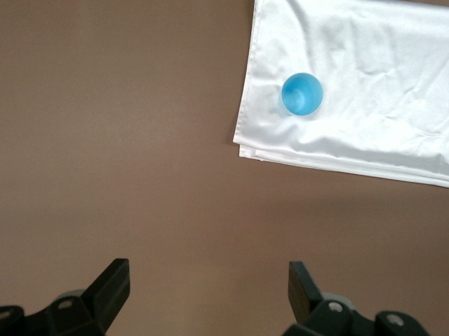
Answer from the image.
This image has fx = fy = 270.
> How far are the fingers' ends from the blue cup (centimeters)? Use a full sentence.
From the end effector fingertips to the blue cup it is 40.3 cm.
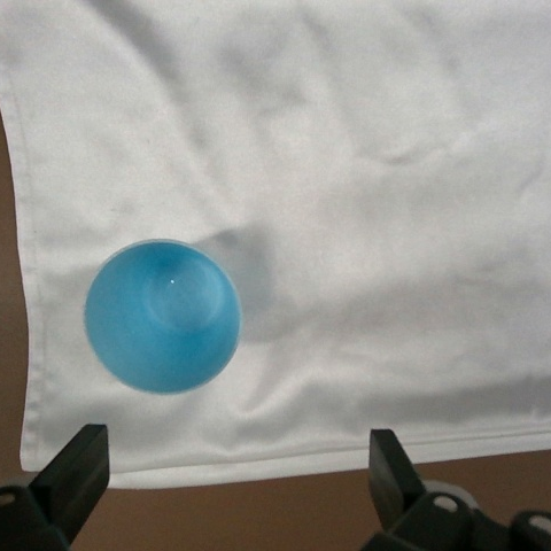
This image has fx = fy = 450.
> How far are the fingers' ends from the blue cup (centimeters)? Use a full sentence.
From the end effector fingertips to the blue cup it is 10.0 cm.
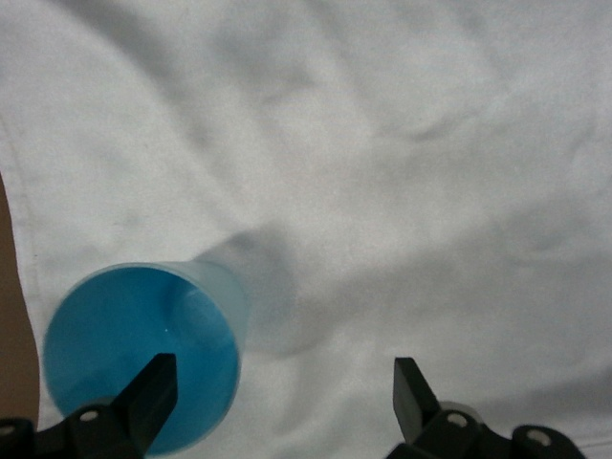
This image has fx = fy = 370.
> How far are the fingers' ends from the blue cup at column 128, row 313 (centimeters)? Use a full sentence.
From the end effector fingertips to the blue cup it is 8.6 cm.
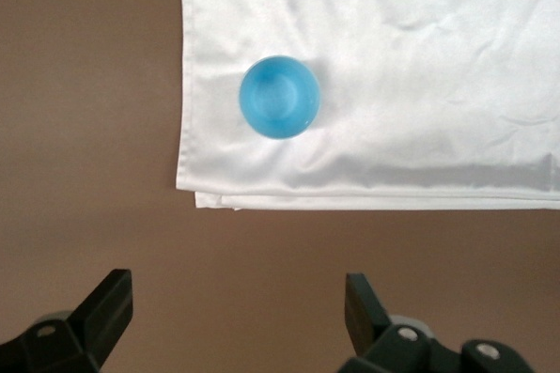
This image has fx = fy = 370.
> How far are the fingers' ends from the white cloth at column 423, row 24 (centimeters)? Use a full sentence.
From the end effector fingertips to the white cloth it is 36.8 cm.
